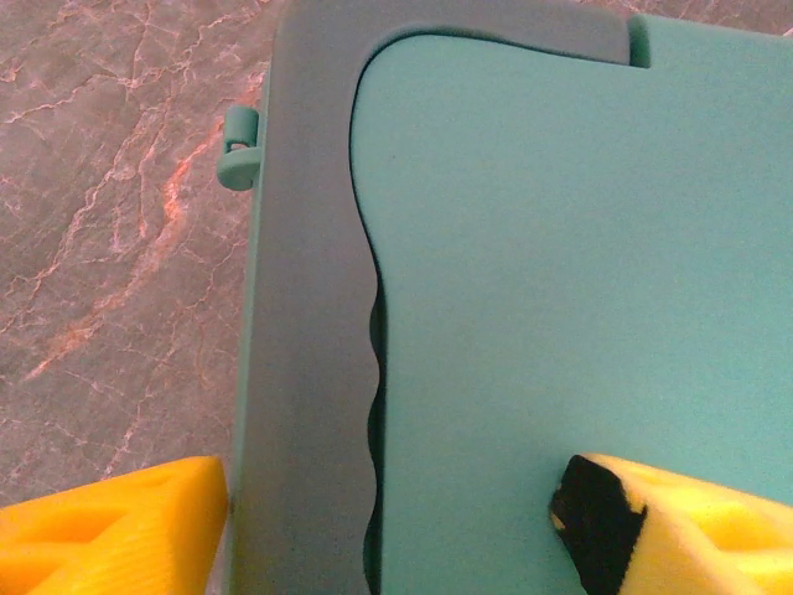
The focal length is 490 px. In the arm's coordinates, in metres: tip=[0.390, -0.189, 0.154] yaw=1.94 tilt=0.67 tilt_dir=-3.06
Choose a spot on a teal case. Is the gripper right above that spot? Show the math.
Teal case: at (565, 226)
Spot straight below the gripper: (396, 479)
Offset right in the image ≈ 0.031 m
Offset up in the image ≈ 0.048 m
Image right, in the arm's axes = (cos(yaw), sin(yaw)) = (cos(1.94), sin(1.94)) = (-0.361, 0.933)
Image up, in the arm's axes = (-sin(yaw), cos(yaw)) = (-0.933, -0.361)
Move = offset right * image right + offset up * image up = 0.031 * (-0.361, 0.933) + 0.048 * (-0.933, -0.361) = (-0.056, 0.012) m
New position = tip + move = (0.390, -0.189) + (-0.056, 0.012) = (0.334, -0.177) m
Distance to move = sqrt((-0.056)^2 + 0.012^2) = 0.057 m
Lined up (within 0.02 m)? 0.057 >= 0.02, so no
